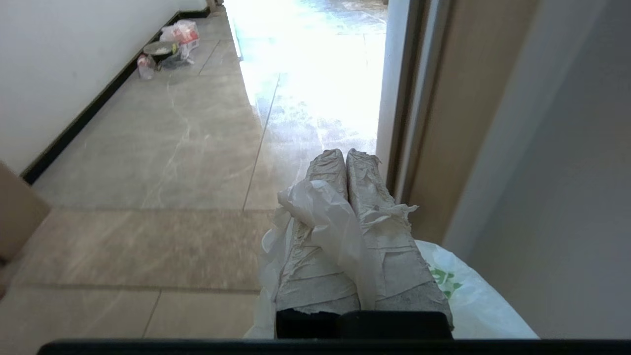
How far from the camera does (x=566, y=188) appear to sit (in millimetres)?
343

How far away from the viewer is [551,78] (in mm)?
348

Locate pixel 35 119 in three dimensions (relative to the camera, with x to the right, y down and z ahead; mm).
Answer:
(-995, -214, 1124)

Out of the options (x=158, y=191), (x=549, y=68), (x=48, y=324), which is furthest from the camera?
(x=158, y=191)

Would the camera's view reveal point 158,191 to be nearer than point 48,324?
No

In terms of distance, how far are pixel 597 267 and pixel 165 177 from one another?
1.104m

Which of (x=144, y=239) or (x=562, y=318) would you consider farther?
(x=144, y=239)

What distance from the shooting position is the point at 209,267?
2.725 ft

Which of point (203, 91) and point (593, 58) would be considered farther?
point (203, 91)

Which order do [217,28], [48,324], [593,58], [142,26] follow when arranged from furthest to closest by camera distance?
[217,28] > [142,26] > [48,324] > [593,58]

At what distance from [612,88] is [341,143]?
88.7cm

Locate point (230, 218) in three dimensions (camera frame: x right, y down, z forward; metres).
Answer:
(-0.249, 0.116, 0.938)

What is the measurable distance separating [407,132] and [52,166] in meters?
1.303

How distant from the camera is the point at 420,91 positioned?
1.226 ft

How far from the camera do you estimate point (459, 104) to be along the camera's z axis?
0.362m

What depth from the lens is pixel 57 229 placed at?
37.38 inches

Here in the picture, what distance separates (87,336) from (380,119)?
849 millimetres

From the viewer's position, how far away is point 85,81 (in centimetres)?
134.5

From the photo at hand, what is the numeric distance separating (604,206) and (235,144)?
105.9 cm

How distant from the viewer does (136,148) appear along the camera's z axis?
119.4 cm

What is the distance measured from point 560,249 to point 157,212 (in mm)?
984

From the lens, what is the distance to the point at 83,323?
748 mm

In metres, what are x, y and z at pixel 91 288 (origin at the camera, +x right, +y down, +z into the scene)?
(-0.574, 0.281, 0.809)
